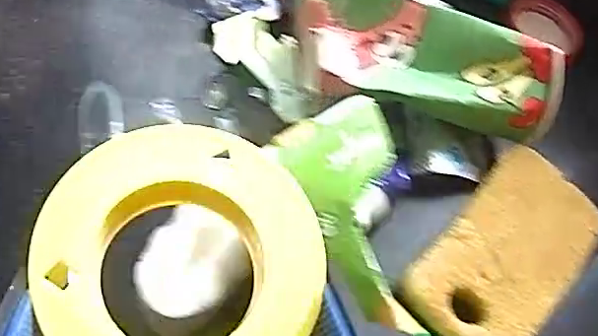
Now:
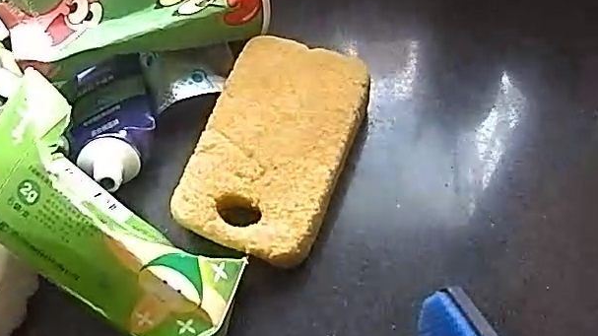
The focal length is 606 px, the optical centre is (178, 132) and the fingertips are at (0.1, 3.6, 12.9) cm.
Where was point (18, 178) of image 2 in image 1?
[318, 205]
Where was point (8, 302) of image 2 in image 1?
[223, 314]
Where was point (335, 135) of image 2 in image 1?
[565, 271]
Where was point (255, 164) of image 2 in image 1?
[497, 270]
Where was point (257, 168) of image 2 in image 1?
[498, 275]
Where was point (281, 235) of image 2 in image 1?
out of view
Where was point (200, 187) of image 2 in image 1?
[443, 270]
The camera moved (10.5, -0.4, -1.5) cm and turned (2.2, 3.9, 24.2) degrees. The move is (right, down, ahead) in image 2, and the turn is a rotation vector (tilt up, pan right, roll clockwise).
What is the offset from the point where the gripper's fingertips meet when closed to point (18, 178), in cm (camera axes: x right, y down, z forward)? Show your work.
Match in image 1: (318, 205)
Lens distortion: small
With the camera's turn undone = (318, 205) rotated by (-2.2, -3.9, -24.2) degrees = (299, 172)
Disparity in x = 299 - 18 = 281 px
Pixels from centre = 299 - 178 = 121 px
Depth = (focal length * move right - pixels from centre * move ahead) / disparity = (606 * 10.5 - 121 * (-1.5)) / 281 = (6363 - (-181.5)) / 281 = 6544.5 / 281 = 23.3 cm
Right of the camera ~ -6.4 cm
Down from the camera ~ 1.8 cm
Offset = (right, down, depth) - fingertips = (-6.4, 1.8, 23.3) - (0.1, 3.6, 12.9) = (-6.5, -1.8, 10.4) cm
Would the fingertips close on that exact spot? no
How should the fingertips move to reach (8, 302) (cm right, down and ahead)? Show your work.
Match in image 1: (223, 314)
Lens distortion: significant, but it mostly cancels in the depth
With the camera's turn undone = (223, 314) rotated by (-2.2, -3.9, -24.2) degrees = (259, 311)
Disparity in x = 259 - 8 = 251 px
Pixels from centre = 259 - 178 = 81 px
Depth = (focal length * move right - pixels from centre * move ahead) / disparity = (606 * 10.5 - 81 * (-1.5)) / 251 = (6363 - (-121.5)) / 251 = 6484.5 / 251 = 25.8 cm
Right of the camera ~ -7.7 cm
Down from the camera ~ 7.7 cm
Offset = (right, down, depth) - fingertips = (-7.7, 7.7, 25.8) - (0.1, 3.6, 12.9) = (-7.8, 4.1, 12.9) cm
Would the fingertips close on that exact spot? no
